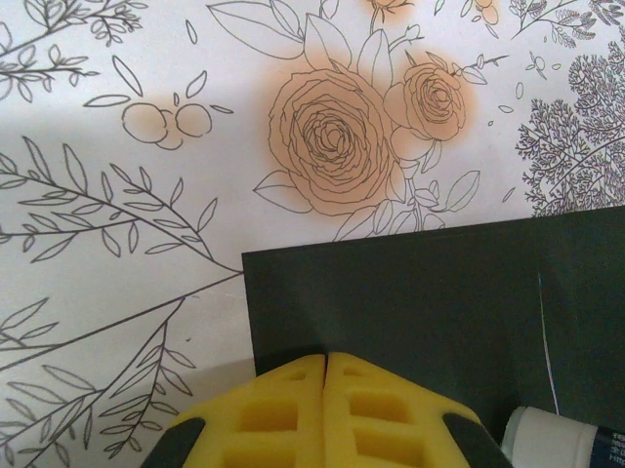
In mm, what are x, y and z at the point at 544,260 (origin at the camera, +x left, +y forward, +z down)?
(-84, 138, 10)

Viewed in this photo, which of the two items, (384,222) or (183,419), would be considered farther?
(384,222)

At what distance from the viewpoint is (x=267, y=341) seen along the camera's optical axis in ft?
0.297

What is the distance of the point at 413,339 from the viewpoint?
0.357 ft

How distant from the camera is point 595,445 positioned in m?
0.101

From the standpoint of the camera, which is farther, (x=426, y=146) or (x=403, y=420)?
(x=426, y=146)

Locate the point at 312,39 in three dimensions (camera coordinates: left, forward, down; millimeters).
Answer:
(1, 105, -54)

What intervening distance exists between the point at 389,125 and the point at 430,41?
0.037 m

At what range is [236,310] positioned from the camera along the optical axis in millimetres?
89

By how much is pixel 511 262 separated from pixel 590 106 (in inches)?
3.59

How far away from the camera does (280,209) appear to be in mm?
96

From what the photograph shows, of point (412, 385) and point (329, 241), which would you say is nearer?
point (412, 385)

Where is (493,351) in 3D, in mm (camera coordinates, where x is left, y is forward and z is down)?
(-58, 122, 38)

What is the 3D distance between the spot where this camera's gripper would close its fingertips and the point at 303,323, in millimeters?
13

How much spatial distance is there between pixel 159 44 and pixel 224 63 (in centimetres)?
1.5

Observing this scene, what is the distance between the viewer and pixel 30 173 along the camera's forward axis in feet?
0.241

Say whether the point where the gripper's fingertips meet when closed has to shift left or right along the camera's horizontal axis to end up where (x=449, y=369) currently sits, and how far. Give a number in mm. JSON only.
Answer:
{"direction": "right", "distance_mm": 38}

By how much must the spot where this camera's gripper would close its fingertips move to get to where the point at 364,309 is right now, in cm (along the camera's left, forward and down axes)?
(-1.1, 0.9, -1.4)

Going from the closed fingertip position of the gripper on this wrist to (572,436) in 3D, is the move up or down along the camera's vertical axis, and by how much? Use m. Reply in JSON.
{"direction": "down", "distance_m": 0.022}

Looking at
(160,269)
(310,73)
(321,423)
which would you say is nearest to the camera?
(321,423)

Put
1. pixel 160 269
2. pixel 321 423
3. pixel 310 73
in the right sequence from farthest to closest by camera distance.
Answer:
pixel 310 73
pixel 160 269
pixel 321 423

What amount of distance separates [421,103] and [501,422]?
0.346 ft

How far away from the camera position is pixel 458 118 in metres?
0.127

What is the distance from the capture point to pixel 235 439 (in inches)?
2.32

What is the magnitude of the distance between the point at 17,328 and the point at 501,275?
0.431ft

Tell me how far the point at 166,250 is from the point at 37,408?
3.7 centimetres

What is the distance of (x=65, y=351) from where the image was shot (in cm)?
7.3
